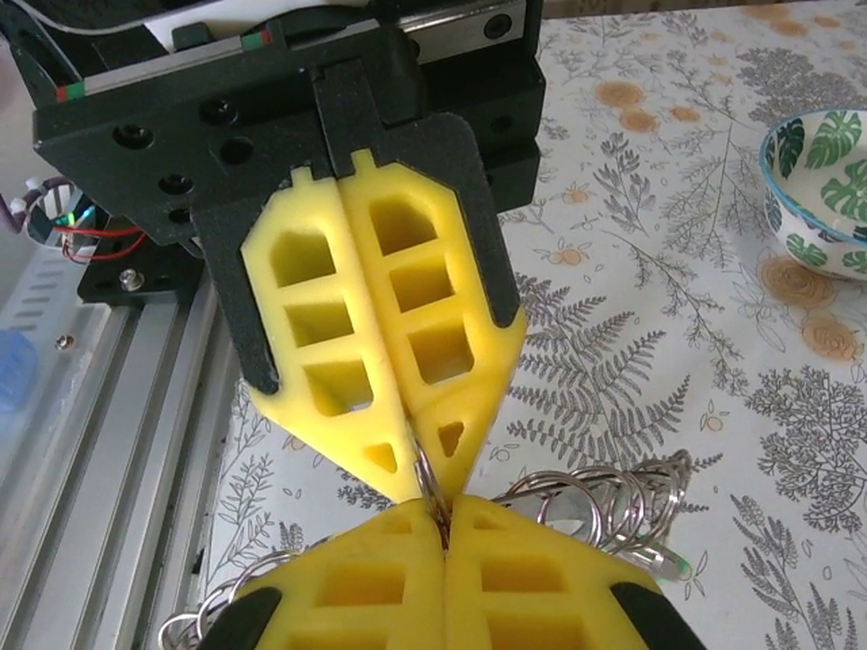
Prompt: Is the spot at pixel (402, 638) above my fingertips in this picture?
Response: no

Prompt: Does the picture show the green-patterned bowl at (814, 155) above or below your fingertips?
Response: above

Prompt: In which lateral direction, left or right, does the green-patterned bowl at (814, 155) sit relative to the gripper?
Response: right

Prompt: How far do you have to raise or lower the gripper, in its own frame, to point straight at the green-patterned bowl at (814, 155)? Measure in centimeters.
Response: up by 3.0 cm

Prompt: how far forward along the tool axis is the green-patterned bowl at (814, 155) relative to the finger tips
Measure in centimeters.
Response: about 26.5 cm

